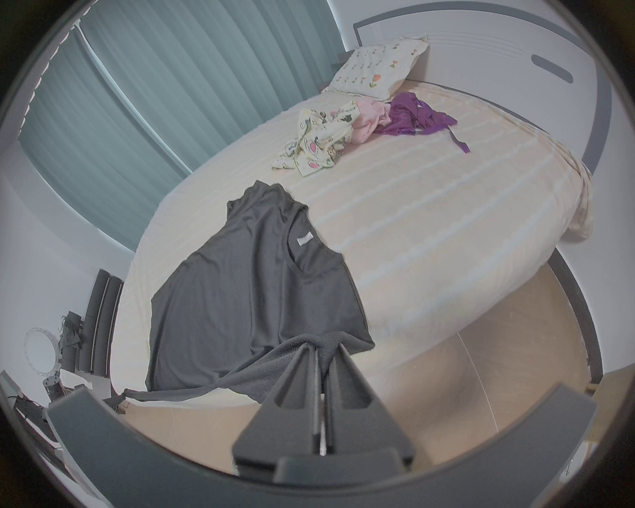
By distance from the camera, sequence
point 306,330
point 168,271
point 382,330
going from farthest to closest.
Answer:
point 168,271
point 306,330
point 382,330

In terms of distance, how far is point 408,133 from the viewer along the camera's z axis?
395mm

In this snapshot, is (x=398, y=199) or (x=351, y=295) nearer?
(x=351, y=295)

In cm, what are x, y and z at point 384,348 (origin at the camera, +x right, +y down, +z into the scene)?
(9.0, 12.5, 20.3)

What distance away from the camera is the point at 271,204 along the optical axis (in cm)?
40.7

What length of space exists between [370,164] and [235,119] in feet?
4.954

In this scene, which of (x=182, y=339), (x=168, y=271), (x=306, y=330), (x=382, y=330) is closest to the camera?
(x=382, y=330)

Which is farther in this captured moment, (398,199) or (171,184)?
(171,184)

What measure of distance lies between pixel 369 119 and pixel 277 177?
318 mm

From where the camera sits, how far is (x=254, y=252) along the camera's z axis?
346mm

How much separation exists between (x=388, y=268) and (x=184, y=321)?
18.02 inches

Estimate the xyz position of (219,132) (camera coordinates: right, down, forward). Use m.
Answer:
(-0.880, -1.094, 1.212)

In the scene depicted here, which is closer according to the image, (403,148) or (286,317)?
(286,317)

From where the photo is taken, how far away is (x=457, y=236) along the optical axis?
226 millimetres

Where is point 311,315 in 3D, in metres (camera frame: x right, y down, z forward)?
(-0.008, 0.092, 0.248)

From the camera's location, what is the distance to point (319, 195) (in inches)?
15.00

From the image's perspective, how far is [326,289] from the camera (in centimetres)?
25.8

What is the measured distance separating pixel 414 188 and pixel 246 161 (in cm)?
70.7

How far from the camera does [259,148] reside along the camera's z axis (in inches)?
28.50

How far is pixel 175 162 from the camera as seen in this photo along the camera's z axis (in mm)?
1228

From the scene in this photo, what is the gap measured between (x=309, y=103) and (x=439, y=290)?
1296 millimetres

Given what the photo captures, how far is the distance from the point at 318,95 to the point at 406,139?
1.063 m

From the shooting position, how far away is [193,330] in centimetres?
31.2
